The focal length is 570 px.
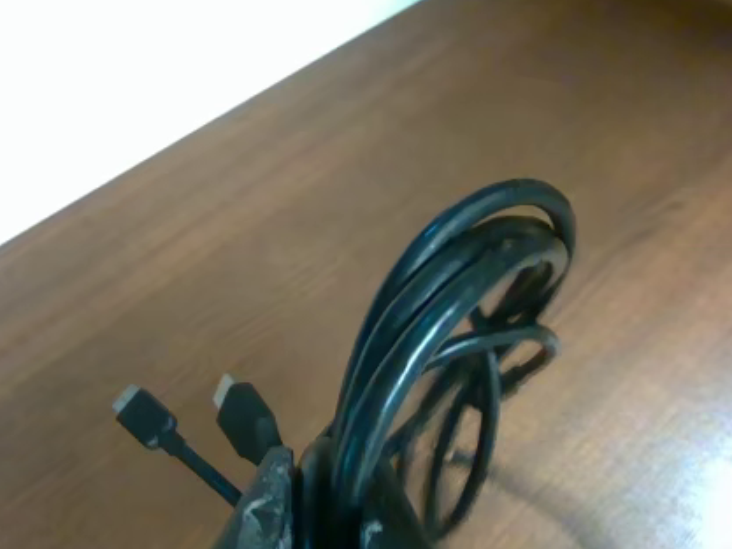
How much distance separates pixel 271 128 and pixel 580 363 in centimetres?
39.7

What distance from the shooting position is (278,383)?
0.462 meters

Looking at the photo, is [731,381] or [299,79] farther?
[299,79]

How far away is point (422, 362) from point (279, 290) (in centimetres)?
43.1

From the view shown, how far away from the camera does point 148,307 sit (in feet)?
1.632

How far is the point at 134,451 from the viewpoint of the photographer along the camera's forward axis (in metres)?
0.427

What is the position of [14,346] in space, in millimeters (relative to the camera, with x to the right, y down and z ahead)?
(-301, 62, 471)

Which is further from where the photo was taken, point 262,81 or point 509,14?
point 509,14

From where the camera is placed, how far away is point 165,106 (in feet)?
1.894

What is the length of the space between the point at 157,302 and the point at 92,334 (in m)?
0.060

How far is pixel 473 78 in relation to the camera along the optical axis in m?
0.684

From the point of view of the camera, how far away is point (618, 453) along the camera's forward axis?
1.436 ft

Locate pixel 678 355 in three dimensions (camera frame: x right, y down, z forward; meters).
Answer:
(0.261, 0.068, 0.486)

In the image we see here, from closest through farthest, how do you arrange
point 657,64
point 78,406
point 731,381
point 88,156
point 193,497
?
point 193,497
point 78,406
point 731,381
point 88,156
point 657,64

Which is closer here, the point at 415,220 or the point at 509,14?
the point at 415,220

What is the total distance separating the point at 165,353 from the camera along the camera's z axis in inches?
18.61

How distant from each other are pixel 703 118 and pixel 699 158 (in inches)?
2.68

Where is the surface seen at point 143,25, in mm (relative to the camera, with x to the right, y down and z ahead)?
(-202, -225, 505)

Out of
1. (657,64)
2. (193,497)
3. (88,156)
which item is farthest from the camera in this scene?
(657,64)

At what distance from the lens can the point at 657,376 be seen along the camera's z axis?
1.559 feet

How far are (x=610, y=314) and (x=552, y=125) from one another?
0.794ft

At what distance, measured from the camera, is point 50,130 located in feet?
1.640

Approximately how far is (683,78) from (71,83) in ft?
2.205
